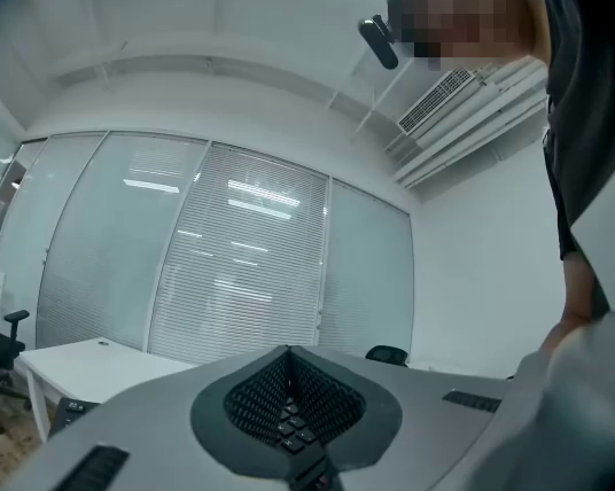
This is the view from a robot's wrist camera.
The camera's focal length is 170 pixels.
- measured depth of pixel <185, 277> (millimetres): 867
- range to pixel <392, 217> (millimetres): 1694
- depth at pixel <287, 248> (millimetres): 1173
